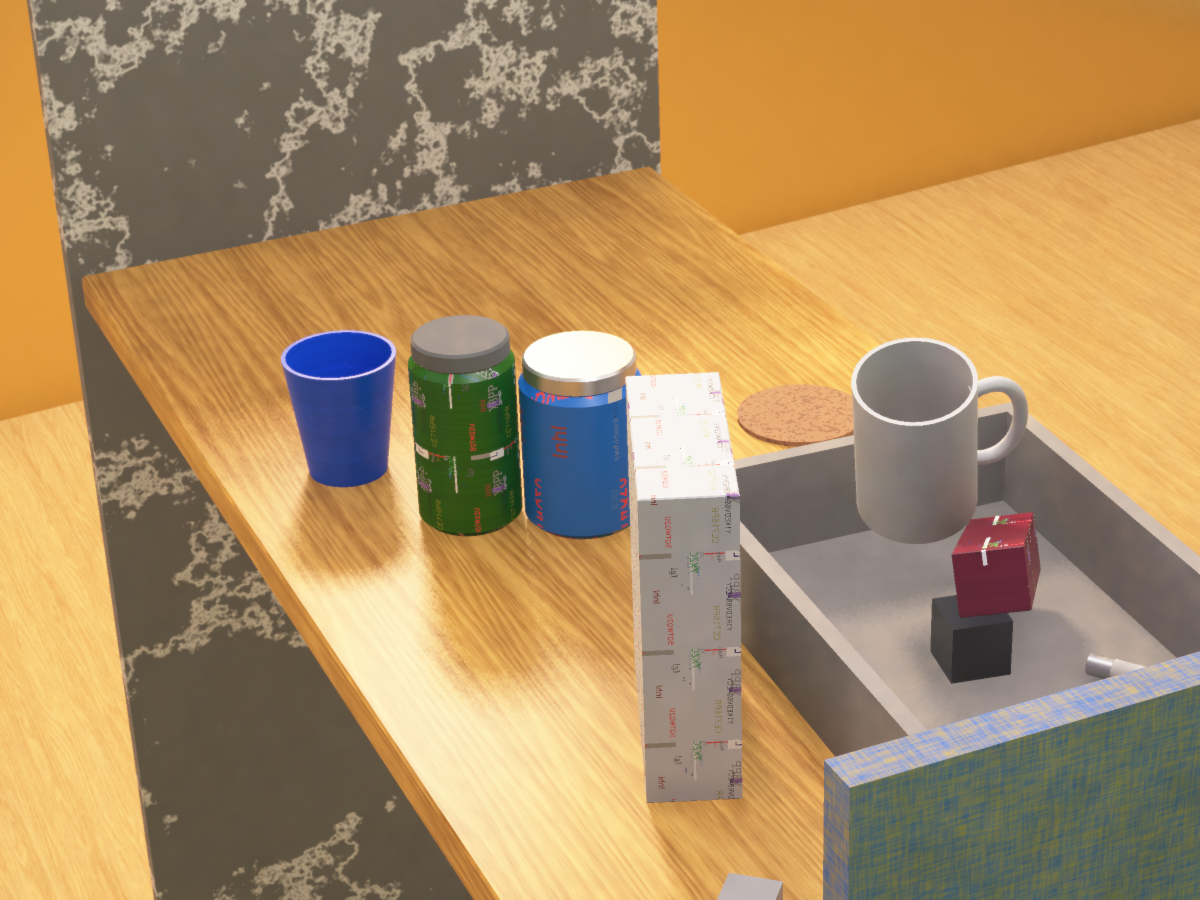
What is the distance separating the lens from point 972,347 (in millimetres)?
4026

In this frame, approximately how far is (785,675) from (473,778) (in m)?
0.213

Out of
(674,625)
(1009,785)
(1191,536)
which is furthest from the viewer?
(1191,536)

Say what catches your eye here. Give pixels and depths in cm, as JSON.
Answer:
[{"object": "mug", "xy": [928, 457], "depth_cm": 164.7}, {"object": "jar", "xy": [465, 425], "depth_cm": 179.3}]

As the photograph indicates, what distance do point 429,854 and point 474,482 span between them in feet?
3.234

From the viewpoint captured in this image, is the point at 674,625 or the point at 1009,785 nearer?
the point at 1009,785

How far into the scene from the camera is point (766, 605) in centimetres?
164.4

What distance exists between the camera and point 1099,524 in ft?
5.663

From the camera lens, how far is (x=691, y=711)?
151.5cm

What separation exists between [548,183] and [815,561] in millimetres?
750

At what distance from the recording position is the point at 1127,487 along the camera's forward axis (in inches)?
142.05

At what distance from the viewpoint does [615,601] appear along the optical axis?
1.754 m

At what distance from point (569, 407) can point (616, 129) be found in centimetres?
71.6

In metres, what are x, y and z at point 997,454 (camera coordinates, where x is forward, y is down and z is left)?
(1.714, 0.003, -0.265)

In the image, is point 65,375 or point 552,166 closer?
point 552,166

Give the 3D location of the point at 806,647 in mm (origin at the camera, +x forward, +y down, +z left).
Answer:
(1592, 122, -128)

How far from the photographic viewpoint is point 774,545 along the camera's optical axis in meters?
1.799

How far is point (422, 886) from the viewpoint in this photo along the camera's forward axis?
272.3cm
